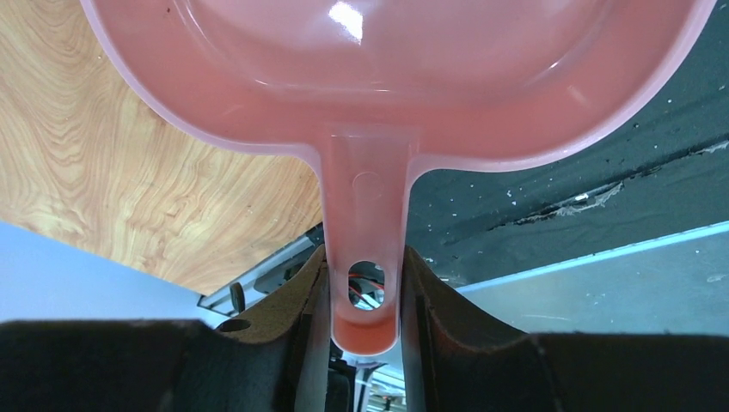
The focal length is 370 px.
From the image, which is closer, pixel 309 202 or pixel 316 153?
pixel 316 153

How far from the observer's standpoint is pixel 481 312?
0.086 metres

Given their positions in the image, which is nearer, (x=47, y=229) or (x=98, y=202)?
(x=98, y=202)

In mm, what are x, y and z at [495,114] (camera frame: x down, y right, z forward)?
(-28, 37, 110)

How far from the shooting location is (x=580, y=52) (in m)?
0.100

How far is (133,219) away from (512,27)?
1.114 ft

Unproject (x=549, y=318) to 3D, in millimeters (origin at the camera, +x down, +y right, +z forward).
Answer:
(91, 149, 309)

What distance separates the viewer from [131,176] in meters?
0.262

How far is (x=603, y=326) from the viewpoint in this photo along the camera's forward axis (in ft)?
0.989

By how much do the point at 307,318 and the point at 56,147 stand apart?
0.268m

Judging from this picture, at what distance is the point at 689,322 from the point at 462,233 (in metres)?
0.190

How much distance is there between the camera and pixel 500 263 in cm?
24.7

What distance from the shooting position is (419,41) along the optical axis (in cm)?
11.2

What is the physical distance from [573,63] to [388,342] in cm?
10.5

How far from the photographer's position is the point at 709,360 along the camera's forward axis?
0.107 ft

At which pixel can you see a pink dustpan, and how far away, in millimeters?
[387, 103], 117 millimeters

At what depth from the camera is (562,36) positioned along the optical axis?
10.2 cm

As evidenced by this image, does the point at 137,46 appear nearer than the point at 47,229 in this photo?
Yes
